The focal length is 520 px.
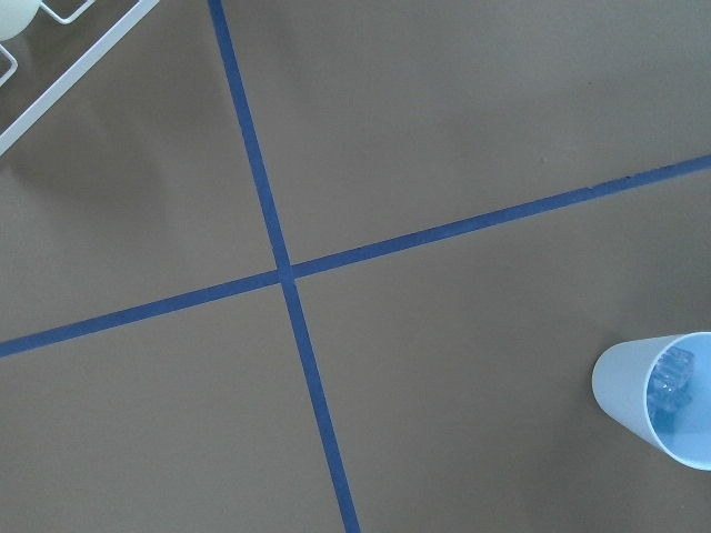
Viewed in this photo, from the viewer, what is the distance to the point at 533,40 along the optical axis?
0.391 meters

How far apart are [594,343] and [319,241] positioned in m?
0.214

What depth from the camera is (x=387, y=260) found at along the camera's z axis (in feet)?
1.233

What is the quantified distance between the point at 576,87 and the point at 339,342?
0.857ft

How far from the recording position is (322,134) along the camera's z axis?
1.248 ft

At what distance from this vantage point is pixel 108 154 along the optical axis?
0.374 metres

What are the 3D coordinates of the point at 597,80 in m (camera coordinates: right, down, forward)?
(0.182, -0.143, 0.390)

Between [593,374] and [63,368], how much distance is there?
1.236 ft

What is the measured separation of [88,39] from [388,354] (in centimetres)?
31.8

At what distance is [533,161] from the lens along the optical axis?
1.261ft

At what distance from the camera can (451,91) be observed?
38.6cm

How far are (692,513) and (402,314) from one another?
0.834 feet

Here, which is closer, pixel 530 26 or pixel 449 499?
pixel 449 499

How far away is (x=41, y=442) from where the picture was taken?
359 millimetres

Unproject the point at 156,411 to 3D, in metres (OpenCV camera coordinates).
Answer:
(-0.141, 0.100, 0.363)

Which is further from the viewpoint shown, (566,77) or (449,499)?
(566,77)

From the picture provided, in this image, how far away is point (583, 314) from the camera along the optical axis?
1.240 feet

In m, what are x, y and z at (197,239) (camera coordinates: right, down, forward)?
(-0.114, -0.022, 0.372)

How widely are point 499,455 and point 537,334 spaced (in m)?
0.091

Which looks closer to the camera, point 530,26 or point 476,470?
point 476,470

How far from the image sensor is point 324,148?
0.380m
